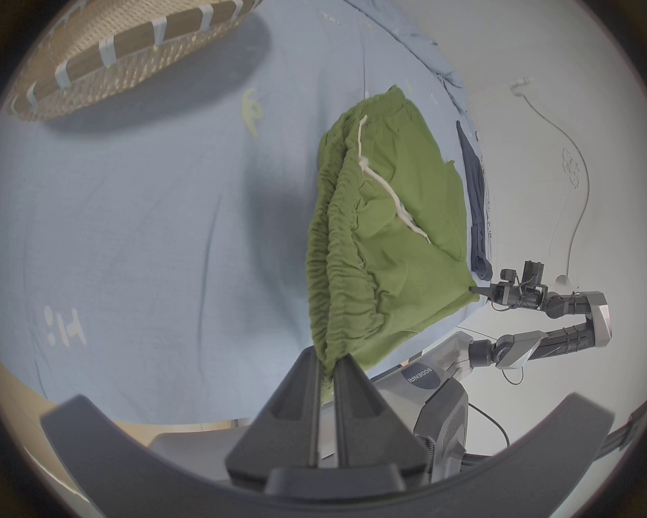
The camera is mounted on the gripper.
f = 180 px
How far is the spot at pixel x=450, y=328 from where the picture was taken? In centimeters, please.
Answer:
That's 39.0cm.
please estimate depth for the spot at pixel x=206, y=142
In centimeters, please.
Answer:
It's 10.7cm away.
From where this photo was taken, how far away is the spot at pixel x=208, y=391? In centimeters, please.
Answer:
I'd say 10.9cm.
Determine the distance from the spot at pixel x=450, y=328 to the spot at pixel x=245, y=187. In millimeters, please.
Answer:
They're about 530mm apart.
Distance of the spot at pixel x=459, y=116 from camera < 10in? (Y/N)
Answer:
N
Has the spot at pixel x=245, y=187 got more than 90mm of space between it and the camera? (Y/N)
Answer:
Y
